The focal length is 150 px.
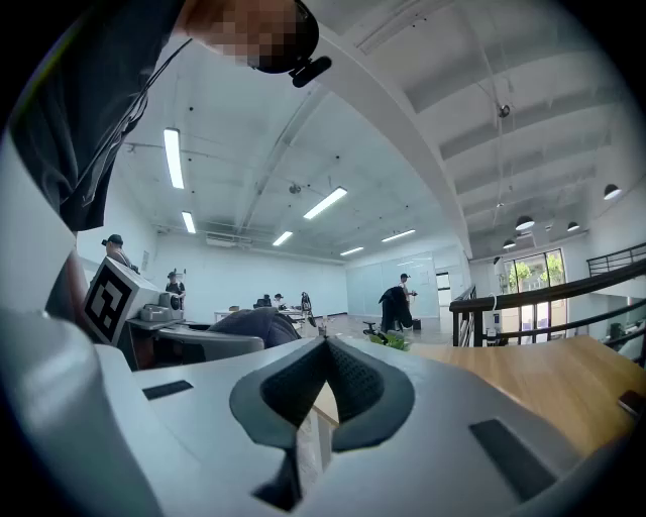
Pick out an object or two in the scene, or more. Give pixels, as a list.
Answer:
- plant [393, 341]

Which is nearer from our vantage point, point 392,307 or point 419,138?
point 419,138

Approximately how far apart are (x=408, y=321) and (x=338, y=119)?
323.6 cm

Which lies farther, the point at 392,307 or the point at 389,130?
the point at 392,307

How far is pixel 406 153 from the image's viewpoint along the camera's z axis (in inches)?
39.67

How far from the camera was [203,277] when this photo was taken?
3.93m

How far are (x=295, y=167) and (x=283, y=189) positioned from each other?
740mm

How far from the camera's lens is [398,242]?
5.42 metres

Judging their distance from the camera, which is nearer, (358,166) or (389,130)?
(389,130)

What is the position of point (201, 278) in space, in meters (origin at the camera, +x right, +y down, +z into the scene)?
(-3.906, 0.555, 3.888)

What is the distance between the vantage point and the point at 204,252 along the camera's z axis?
4074mm

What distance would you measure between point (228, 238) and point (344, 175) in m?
3.90

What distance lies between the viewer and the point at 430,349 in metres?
0.76

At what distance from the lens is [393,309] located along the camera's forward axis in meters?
2.11

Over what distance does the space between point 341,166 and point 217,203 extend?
3.12 meters

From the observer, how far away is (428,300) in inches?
175.91

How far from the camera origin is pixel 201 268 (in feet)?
12.93

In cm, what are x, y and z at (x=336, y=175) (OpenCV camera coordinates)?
(19.6, -183.8, 301.9)
